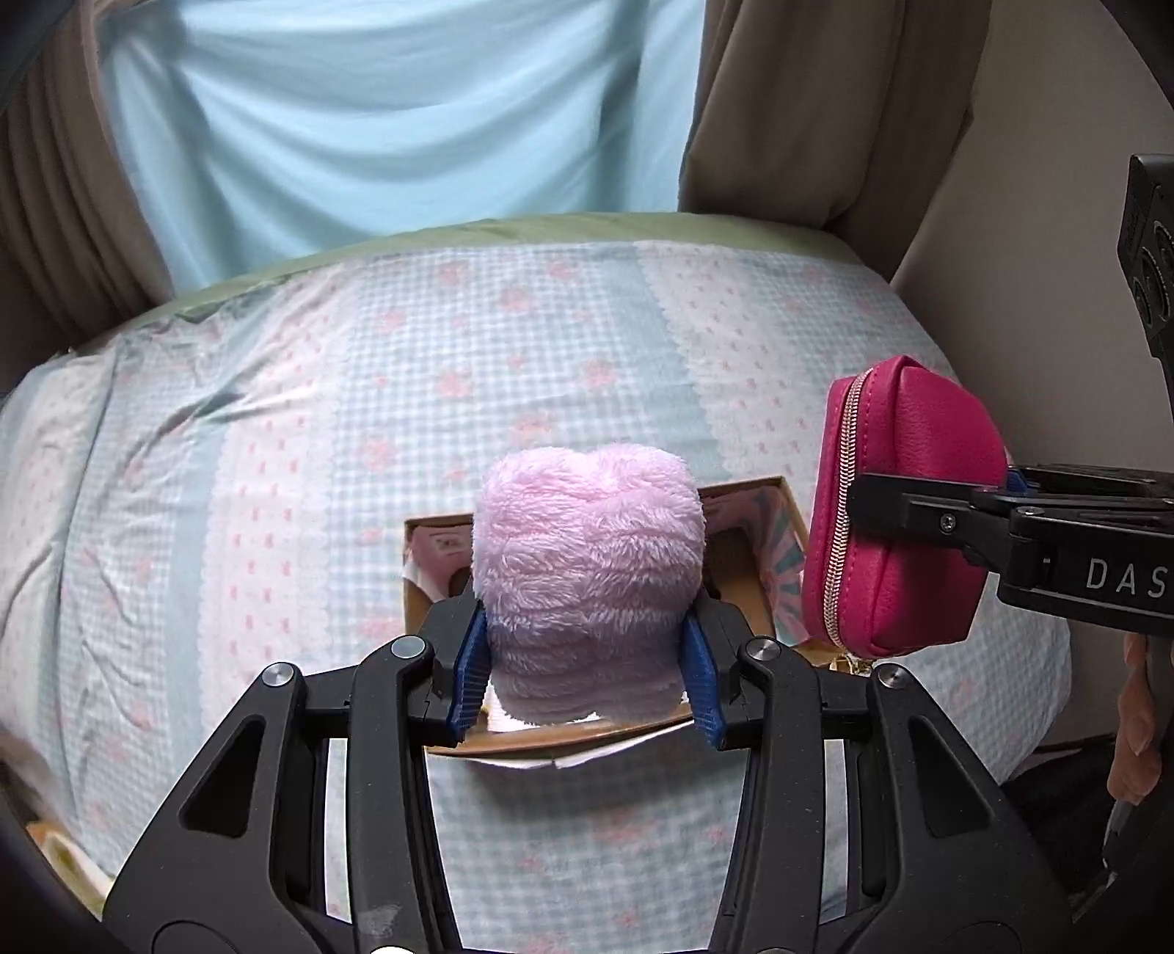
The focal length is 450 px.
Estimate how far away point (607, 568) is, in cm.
8.5
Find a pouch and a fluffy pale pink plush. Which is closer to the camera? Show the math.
Pouch: pixel (874, 597), depth ≈ 11.2 cm
Fluffy pale pink plush: pixel (588, 548), depth ≈ 8.6 cm
Compare the depths: 8.6 < 11.2
Closer: fluffy pale pink plush
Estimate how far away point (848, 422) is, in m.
0.131
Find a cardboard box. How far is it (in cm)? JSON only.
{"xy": [756, 534], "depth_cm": 41.1}
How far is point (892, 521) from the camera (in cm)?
10.9
